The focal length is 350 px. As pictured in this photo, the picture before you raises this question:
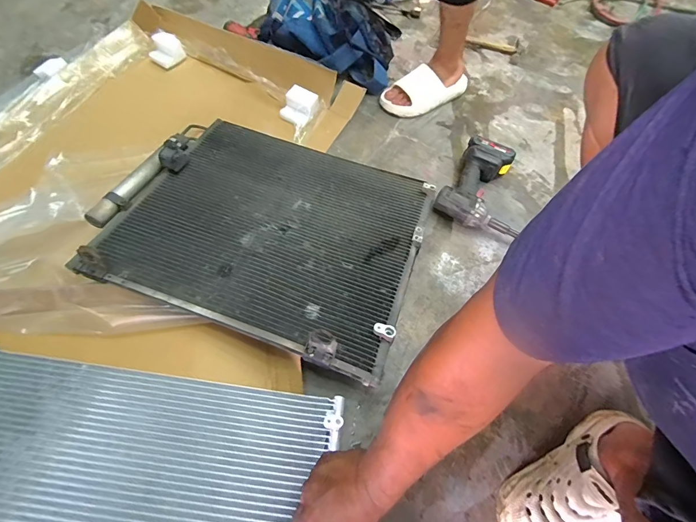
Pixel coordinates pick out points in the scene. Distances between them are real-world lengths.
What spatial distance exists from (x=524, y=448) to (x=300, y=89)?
3.159 feet

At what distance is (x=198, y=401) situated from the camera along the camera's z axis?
581 mm

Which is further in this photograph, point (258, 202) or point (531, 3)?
point (531, 3)

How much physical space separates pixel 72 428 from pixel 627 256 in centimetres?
73.0

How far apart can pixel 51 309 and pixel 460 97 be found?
3.754 ft

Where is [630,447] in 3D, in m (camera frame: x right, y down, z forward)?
(0.419, 0.277, 0.533)

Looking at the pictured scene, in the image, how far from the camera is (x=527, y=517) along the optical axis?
52.5 cm

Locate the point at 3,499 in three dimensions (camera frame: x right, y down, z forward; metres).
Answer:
(-0.491, 0.340, 0.485)

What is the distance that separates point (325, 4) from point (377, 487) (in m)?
1.215

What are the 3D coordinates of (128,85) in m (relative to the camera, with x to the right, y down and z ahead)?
(-0.650, -0.518, 1.039)

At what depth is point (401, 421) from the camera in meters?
0.347

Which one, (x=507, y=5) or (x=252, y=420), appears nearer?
(x=252, y=420)

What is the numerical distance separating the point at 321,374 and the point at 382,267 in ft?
0.805

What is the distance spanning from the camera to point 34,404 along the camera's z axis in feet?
1.820

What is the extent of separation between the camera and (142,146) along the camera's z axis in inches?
37.05

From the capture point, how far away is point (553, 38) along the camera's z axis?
3.969 feet

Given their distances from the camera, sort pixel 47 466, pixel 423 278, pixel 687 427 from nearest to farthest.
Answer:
pixel 687 427 → pixel 47 466 → pixel 423 278

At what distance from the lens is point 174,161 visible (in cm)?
81.8

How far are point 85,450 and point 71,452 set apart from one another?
1.9 centimetres

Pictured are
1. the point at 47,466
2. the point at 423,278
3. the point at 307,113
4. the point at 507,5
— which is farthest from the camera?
the point at 507,5

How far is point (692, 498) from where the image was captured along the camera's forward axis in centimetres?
33.3

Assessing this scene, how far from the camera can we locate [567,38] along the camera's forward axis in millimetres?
1222

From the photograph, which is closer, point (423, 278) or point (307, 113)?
point (423, 278)
